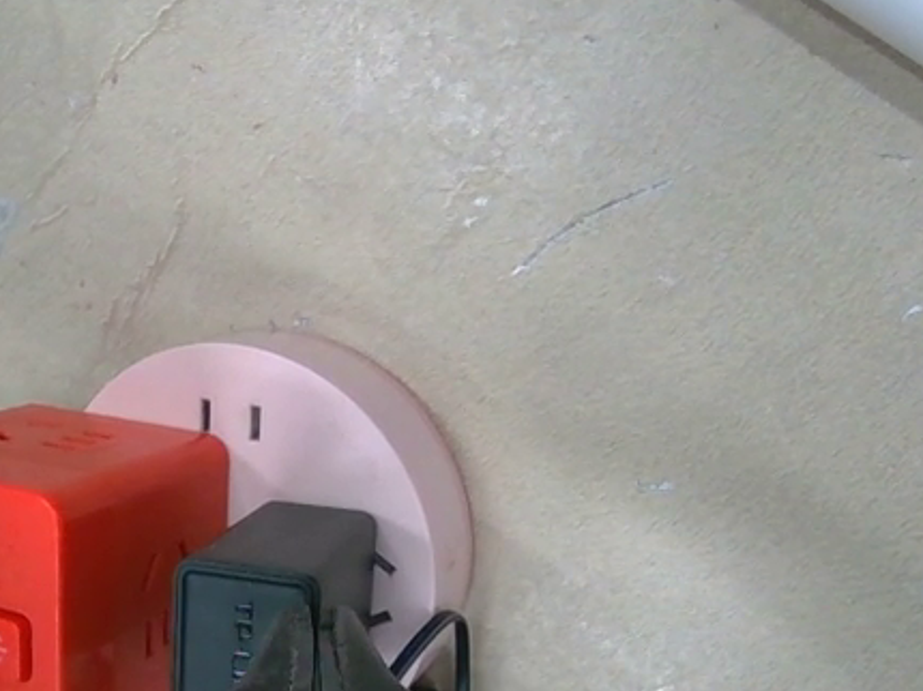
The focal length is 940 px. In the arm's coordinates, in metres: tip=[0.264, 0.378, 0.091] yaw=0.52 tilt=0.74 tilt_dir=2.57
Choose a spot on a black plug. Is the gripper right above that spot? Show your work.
Black plug: at (254, 580)
Spot straight below the gripper: (422, 548)
Error right in the image ~ -0.013 m
Error up in the image ~ 0.006 m, after correcting for the viewing angle (in raw pixels, the point is below the landing spot)
Image right, in the arm's axes = (cos(yaw), sin(yaw)) = (cos(0.52), sin(0.52)) = (0.868, 0.497)
Image up, in the arm's axes = (-sin(yaw), cos(yaw)) = (-0.497, 0.868)
Move = error right * image right + error up * image up = -0.013 * (0.868, 0.497) + 0.006 * (-0.497, 0.868) = (-0.014, -0.001) m
Goal = tip + move = (0.264, 0.378) + (-0.014, -0.001) = (0.250, 0.377) m
Length of the move = sqrt((-0.014)**2 + (-0.001)**2) = 0.014 m
Lined up (within 0.02 m)? 0.014 < 0.02, so yes
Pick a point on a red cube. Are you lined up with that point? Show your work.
Red cube: at (18, 569)
Spot straight below the gripper: (422, 548)
Error right in the image ~ -0.055 m
Error up in the image ~ 0.005 m, after correcting for the viewing angle (in raw pixels, the point is below the landing spot)
Image right, in the arm's axes = (cos(yaw), sin(yaw)) = (cos(0.52), sin(0.52)) = (0.868, 0.497)
Image up, in the arm's axes = (-sin(yaw), cos(yaw)) = (-0.497, 0.868)
Move = error right * image right + error up * image up = -0.055 * (0.868, 0.497) + 0.005 * (-0.497, 0.868) = (-0.050, -0.023) m
Goal = tip + move = (0.264, 0.378) + (-0.050, -0.023) = (0.214, 0.355) m
Length of the move = sqrt((-0.050)**2 + (-0.023)**2) = 0.055 m
Lined up (within 0.02 m)? 0.055 >= 0.02, so no
